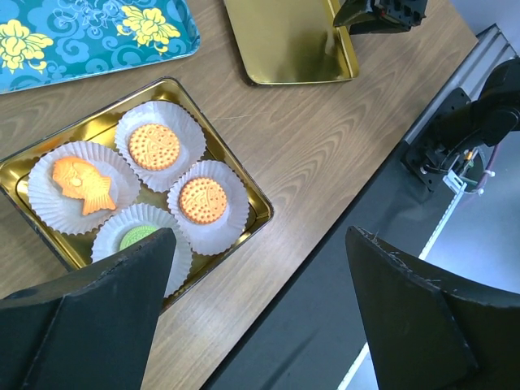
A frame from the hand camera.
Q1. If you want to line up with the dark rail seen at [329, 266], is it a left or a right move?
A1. right

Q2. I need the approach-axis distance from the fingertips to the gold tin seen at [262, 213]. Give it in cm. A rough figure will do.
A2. 11 centimetres

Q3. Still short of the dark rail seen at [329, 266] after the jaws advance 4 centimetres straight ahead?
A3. yep

